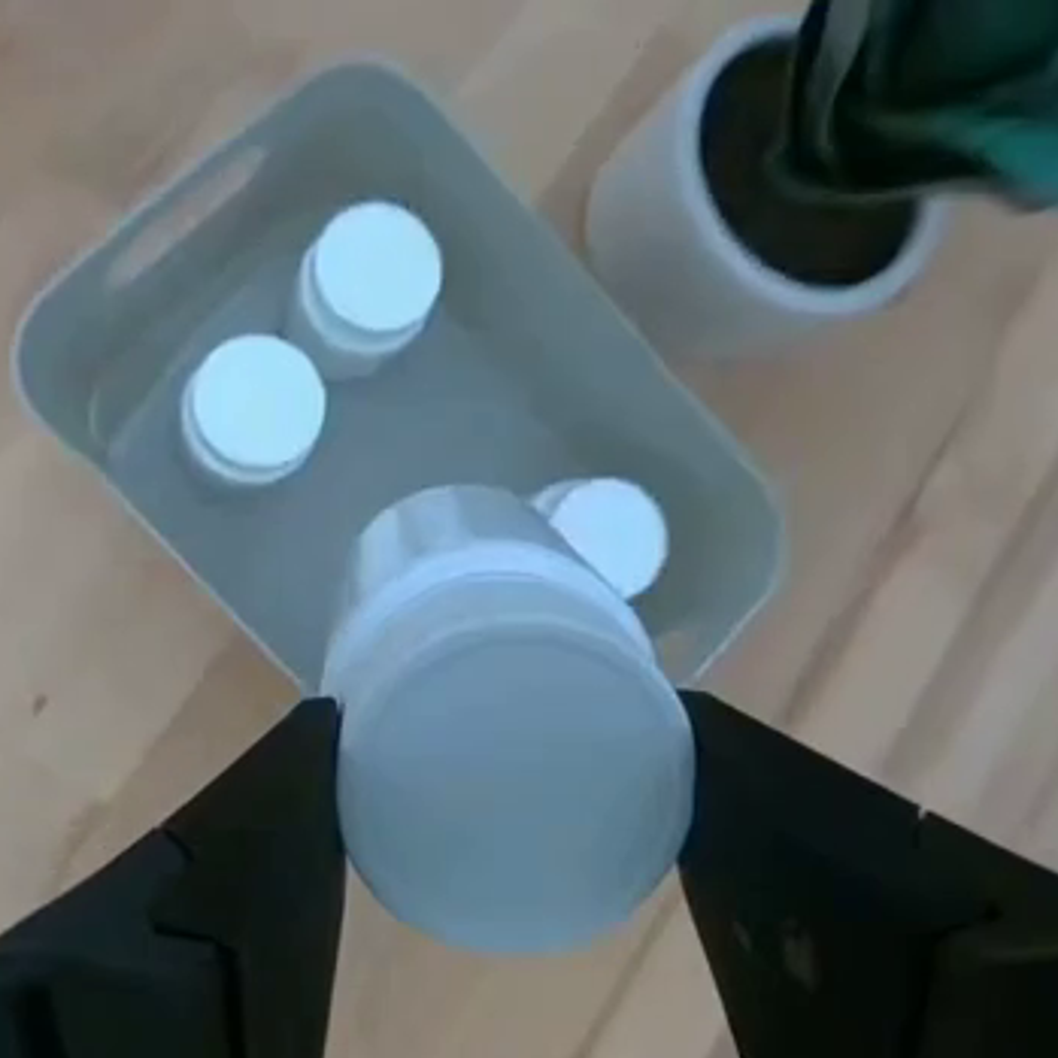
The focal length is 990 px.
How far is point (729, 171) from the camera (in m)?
0.300
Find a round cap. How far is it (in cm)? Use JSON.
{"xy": [374, 259], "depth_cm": 26.8}
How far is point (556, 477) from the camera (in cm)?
35.4
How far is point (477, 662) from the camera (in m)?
0.094
